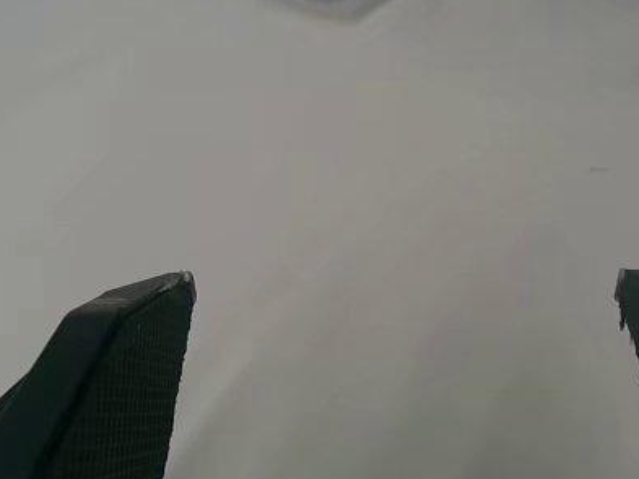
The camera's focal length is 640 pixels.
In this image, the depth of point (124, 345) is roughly 8 cm.
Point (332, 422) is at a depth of 17 cm.
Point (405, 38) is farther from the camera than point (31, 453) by 24 cm.
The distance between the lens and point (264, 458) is 16 cm.
